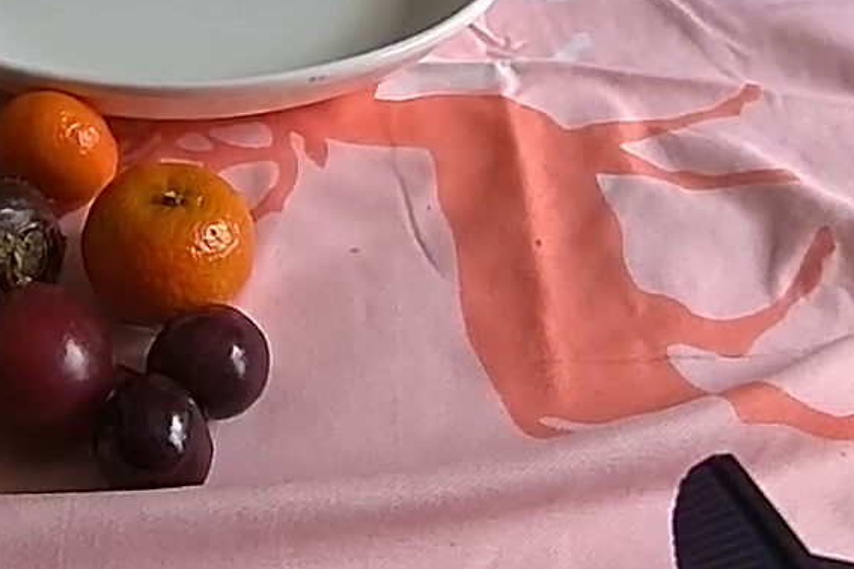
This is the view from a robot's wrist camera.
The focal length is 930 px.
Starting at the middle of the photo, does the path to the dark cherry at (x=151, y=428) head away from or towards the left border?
towards
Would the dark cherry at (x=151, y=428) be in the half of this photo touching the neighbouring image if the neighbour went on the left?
yes
